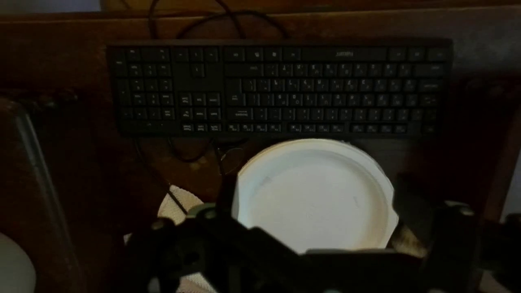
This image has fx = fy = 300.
Which direction, right or left, would a robot push the white plate near x=314, y=195 to get it to the keyboard near x=200, y=88?
(A) right (B) left
B
In the image, is the white plate near x=314, y=195 up or down from the keyboard near x=200, y=88?
(A) down (B) up
A
Does the keyboard near x=200, y=88 exceed the width that fits between gripper fingers opened to 30 cm?
(A) Yes (B) No
B
